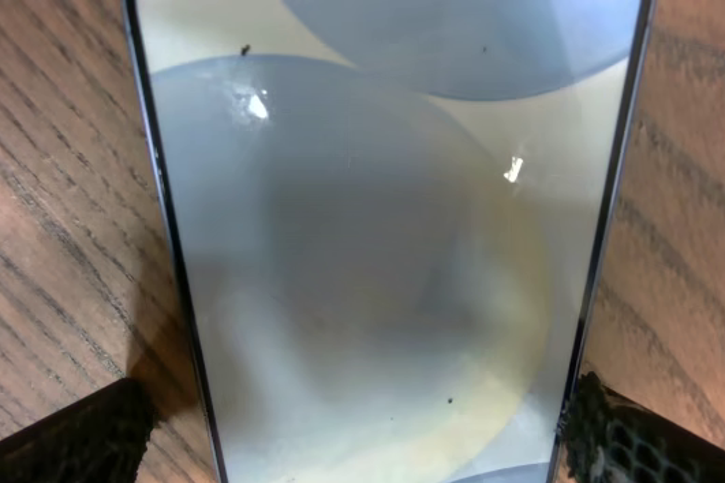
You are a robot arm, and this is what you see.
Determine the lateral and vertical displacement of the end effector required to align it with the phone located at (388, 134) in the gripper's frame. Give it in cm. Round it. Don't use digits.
right: one centimetre, up: six centimetres
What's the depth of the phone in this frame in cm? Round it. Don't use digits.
eight centimetres
